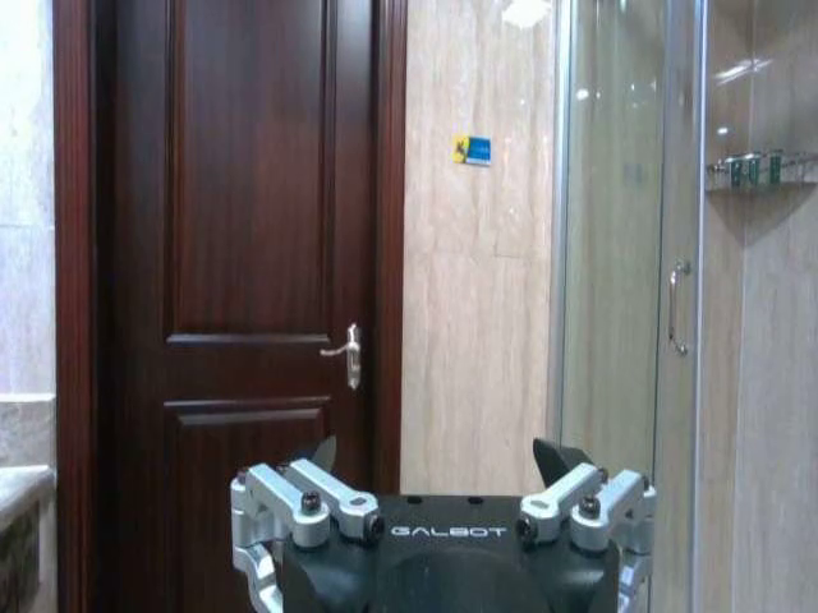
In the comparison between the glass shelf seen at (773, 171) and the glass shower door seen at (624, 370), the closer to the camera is the glass shower door.
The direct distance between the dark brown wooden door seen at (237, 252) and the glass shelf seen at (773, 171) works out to 180.3 centimeters.
